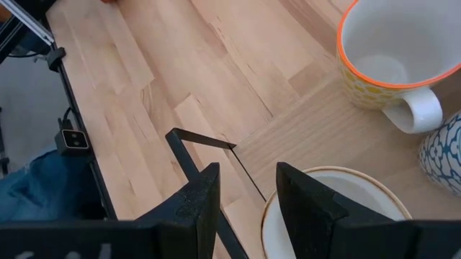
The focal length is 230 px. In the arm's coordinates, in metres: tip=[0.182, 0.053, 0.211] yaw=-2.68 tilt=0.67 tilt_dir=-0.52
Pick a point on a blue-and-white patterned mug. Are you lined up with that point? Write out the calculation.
Blue-and-white patterned mug: at (439, 150)
Going straight down, the gripper lands at: (304, 173)
Offset right in the picture ≈ 0.108 m
Offset up in the picture ≈ 0.017 m
Picture right, in the arm's axes = (cos(yaw), sin(yaw)) = (cos(-2.68), sin(-2.68)) = (-0.895, -0.445)
Picture up, in the arm's axes = (-sin(yaw), cos(yaw)) = (0.445, -0.895)
Move = offset right · picture right + offset up · picture up = 0.108 · (-0.895, -0.445) + 0.017 · (0.445, -0.895) = (-0.089, -0.063) m
Goal = tip + move = (0.182, 0.053) + (-0.089, -0.063) = (0.093, -0.010) m
Distance to move = √((-0.089)² + (-0.063)²) = 0.109 m
Lined up (within 0.02 m)? 0.109 ≥ 0.02, so no
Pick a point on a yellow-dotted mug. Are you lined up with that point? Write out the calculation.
Yellow-dotted mug: at (399, 34)
Going straight down, the gripper lands at: (304, 173)
Offset right in the picture ≈ 0.102 m
Offset up in the picture ≈ 0.127 m
Picture right, in the arm's axes = (cos(yaw), sin(yaw)) = (cos(-2.68), sin(-2.68)) = (-0.895, -0.445)
Picture up, in the arm's axes = (-sin(yaw), cos(yaw)) = (0.445, -0.895)
Move = offset right · picture right + offset up · picture up = 0.102 · (-0.895, -0.445) + 0.127 · (0.445, -0.895) = (-0.035, -0.159) m
Goal = tip + move = (0.182, 0.053) + (-0.035, -0.159) = (0.147, -0.106) m
Distance to move = √((-0.035)² + (-0.159)²) = 0.163 m
Lined up (within 0.02 m)? 0.163 ≥ 0.02, so no
